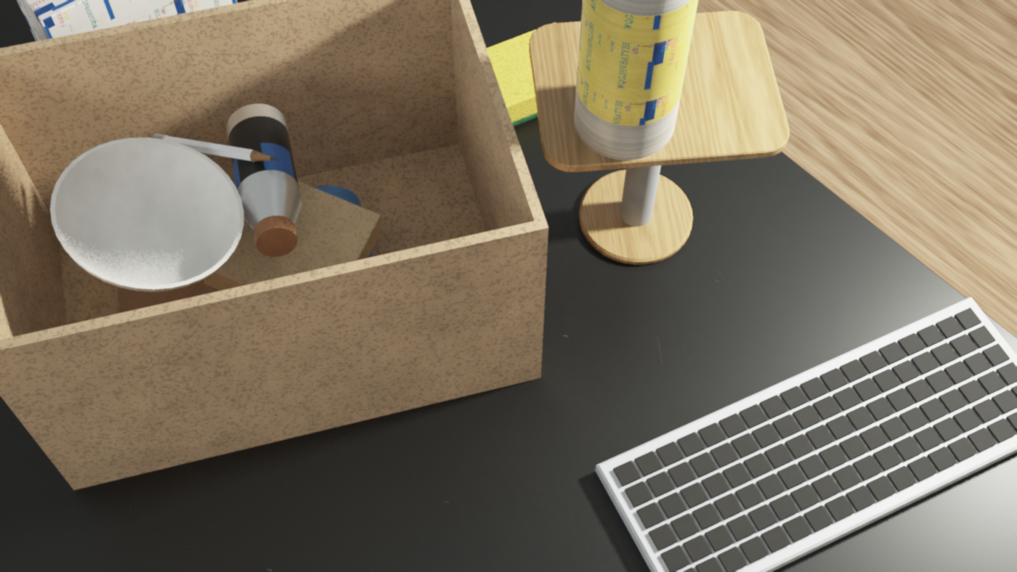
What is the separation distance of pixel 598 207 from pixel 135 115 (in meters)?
0.400

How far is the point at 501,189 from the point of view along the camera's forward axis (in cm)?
94.9

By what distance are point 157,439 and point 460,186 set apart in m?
0.353

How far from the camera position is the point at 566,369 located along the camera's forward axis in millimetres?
1025

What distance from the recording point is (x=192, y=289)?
3.468 ft

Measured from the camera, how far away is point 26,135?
989mm

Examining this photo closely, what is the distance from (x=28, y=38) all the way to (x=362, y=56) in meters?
0.409

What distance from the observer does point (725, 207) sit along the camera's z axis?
1111 millimetres

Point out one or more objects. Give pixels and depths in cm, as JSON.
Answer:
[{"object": "keyboard", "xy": [822, 449], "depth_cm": 97.2}, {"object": "bowl", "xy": [147, 214], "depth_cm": 91.9}]

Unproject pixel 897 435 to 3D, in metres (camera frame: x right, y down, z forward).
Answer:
(0.307, 0.118, 0.976)

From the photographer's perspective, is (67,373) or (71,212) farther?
(71,212)

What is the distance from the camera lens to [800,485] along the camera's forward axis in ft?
3.138

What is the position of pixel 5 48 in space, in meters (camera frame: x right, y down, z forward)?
(-0.373, -0.176, 0.917)

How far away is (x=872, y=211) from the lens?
1.895m

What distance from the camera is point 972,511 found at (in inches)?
37.82

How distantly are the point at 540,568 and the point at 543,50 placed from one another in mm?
400

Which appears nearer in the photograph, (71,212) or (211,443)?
(71,212)
